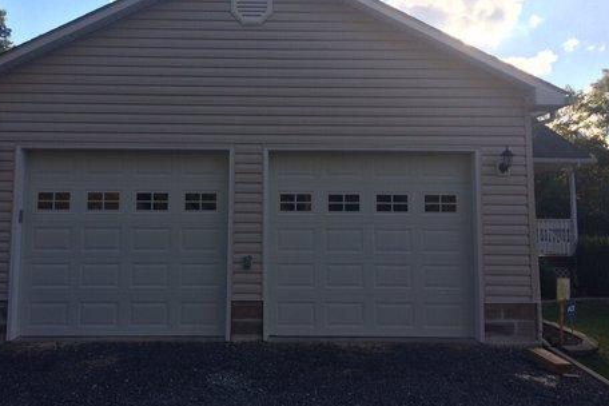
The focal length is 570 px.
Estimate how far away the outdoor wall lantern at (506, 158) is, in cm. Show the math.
Edges: (508, 146), (501, 173)
Physical span ~ 37.0 cm
Apparent span = sqrt((508 - 501)**2 + (173 - 146)**2) = 28 px
Distance from the camera = focal length * physical span / apparent span = 570 * 37.0 / 28 = 753.2 cm
